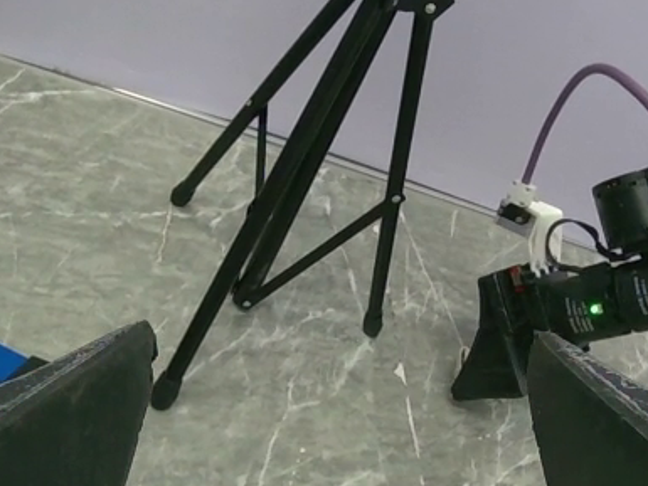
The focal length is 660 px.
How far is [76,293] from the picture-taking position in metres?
0.509

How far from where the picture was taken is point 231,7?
0.687m

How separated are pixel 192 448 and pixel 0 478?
384 millimetres

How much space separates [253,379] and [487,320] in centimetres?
19.5

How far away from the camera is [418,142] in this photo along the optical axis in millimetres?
812

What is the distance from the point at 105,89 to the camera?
71.4 centimetres

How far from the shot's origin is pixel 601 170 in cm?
84.6

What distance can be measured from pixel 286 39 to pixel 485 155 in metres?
0.289

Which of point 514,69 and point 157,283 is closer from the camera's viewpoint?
point 157,283

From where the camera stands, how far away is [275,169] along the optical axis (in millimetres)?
410

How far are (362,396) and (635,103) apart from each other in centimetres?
51.1

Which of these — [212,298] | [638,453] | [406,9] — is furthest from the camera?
[212,298]

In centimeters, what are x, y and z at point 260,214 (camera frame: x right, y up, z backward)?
(-3.9, 1.8, -41.6)

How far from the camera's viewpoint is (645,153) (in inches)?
32.72

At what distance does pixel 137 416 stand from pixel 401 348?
485 mm

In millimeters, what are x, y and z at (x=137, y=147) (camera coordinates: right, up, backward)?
(-184, 94, -666)

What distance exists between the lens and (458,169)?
84.0 cm

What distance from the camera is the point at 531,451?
58.0 cm

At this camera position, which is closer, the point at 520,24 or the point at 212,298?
the point at 212,298

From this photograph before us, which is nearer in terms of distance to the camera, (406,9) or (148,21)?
(406,9)

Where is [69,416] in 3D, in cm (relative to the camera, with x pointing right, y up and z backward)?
(-4.2, -2.8, -10.9)

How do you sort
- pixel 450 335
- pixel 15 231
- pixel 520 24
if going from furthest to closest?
1. pixel 520 24
2. pixel 450 335
3. pixel 15 231

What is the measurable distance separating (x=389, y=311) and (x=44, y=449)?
1.811 ft
